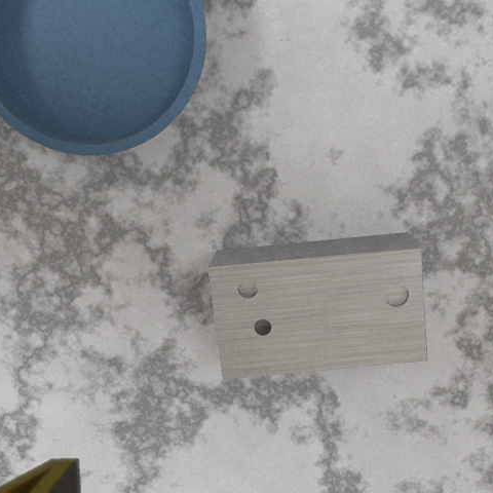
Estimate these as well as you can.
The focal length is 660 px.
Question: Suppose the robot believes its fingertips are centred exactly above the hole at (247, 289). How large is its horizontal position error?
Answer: 28 mm

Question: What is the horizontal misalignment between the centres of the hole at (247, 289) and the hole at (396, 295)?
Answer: 69 mm

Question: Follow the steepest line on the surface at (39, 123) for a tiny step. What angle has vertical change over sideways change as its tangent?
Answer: 81°

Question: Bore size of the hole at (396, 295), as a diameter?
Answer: 11 mm

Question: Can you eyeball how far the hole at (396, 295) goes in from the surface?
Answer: 3 mm

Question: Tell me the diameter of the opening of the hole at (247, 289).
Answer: 9 mm

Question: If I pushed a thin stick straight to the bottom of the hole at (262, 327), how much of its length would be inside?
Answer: 11 mm

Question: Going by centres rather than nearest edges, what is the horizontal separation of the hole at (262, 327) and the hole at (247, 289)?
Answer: 20 mm

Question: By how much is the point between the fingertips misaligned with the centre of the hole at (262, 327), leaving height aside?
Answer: 35 mm

